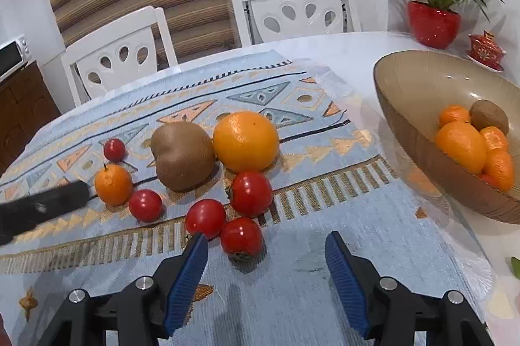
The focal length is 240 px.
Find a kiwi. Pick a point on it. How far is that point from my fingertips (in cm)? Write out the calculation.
Where the fingertips would meet: at (266, 242), depth ~ 12.9 cm
Kiwi: at (182, 155), depth ~ 18.7 cm
Ahead = object depth - fingertip depth = 18.7 - 12.9 = 5.8 cm
Right of the fingertips ~ -6.7 cm
Down from the fingertips ~ -5.2 cm
Straight-line distance = sqrt(ahead**2 + right**2 + down**2) = sqrt(5.8**2 + (-6.7)**2 + (-5.2)**2) = 10.3 cm
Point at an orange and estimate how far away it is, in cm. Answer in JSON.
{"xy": [245, 140], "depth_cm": 19.2}
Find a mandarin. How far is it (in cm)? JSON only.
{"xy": [113, 184], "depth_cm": 19.6}
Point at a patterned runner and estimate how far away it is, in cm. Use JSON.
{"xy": [304, 309], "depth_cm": 13.1}
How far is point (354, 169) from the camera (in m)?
0.199
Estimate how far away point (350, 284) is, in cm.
8.2
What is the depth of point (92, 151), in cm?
28.6
